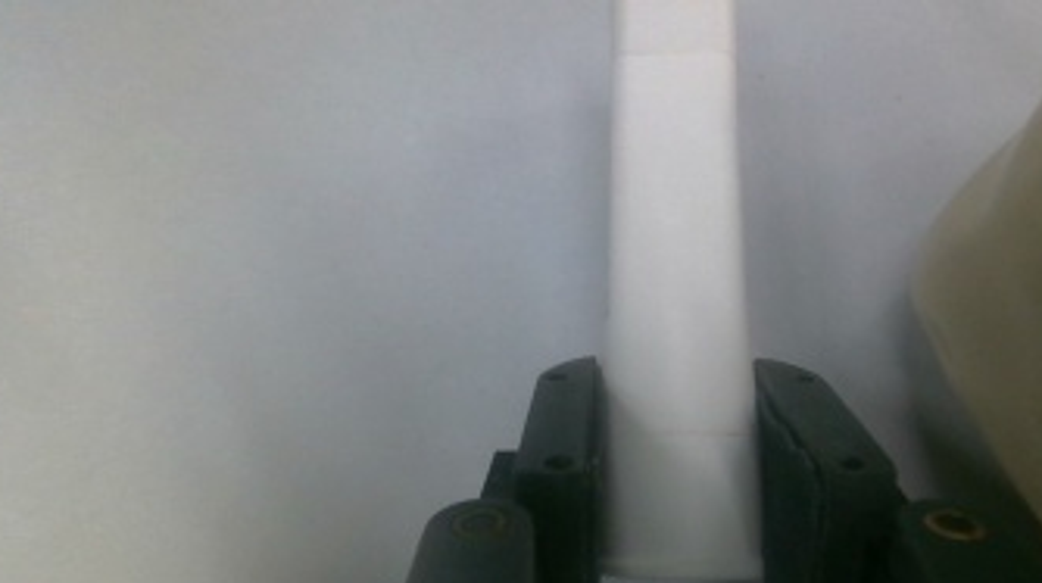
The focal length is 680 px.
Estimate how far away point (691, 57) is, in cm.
8.7
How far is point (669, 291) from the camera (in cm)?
8.4
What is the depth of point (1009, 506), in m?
0.113
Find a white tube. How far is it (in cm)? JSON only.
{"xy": [681, 515], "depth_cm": 8.1}
